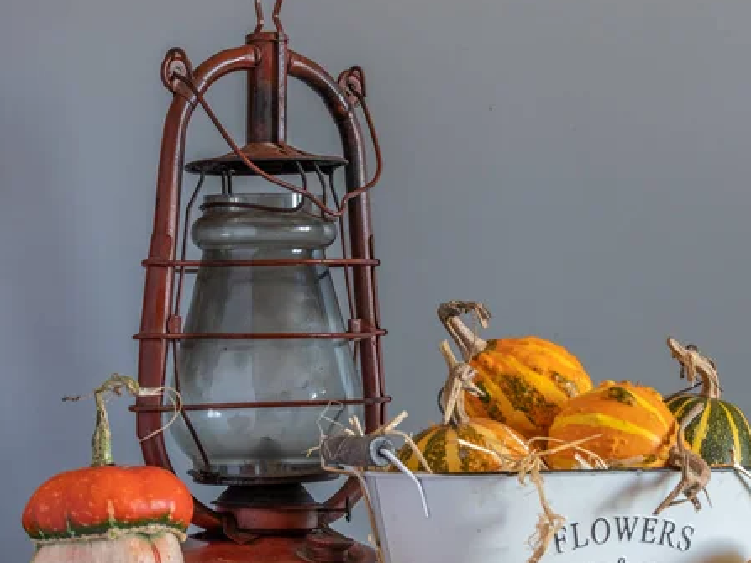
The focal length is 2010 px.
How much distance separates the camera from the rusty kerosene lantern located at <266, 330> (cm)? Just the number.
119.7
Find which of the surface at <538, 318> and the orange pumpkin with white bottom located at <106, 545> lies farther from the camera.
surface at <538, 318>
how far between the lantern glass chimney located at <262, 357> and the orange pumpkin with white bottom located at <106, 545>
Measure in cm. Just the number.
19.0
What distance is the lantern glass chimney located at <262, 357> from the camera at (cm)? Just the number.
119.3
does the camera sit more than 70 centimetres from the white enamel bucket located at <582, 552>
Return a boolean.
true
Depth-wise, how much farther is the surface at <531, 247> than the surface at <224, 516> (cm)? Just the number.
25.2
Between the green striped gourd located at <711, 414> and the surface at <723, 41>, which is further from where the shot was taken?
surface at <723, 41>
